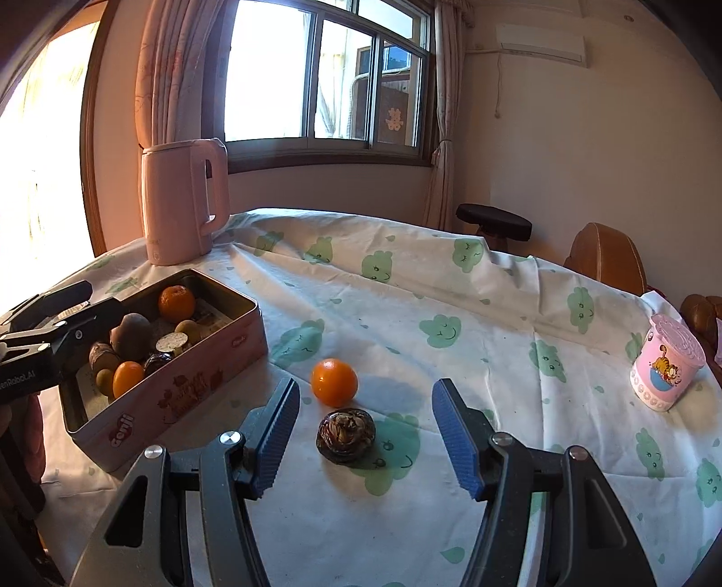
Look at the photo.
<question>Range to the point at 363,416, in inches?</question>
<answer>I'd say 6.8 inches.</answer>
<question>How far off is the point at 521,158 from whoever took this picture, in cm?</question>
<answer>It's 179.5 centimetres away.</answer>
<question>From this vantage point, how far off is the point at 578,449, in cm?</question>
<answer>5.8 centimetres or so.</answer>
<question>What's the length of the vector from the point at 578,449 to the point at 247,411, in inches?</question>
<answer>Estimated: 7.9 inches.</answer>
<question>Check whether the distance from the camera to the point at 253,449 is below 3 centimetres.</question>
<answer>nope</answer>
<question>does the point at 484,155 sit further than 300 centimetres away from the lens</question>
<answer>nope</answer>
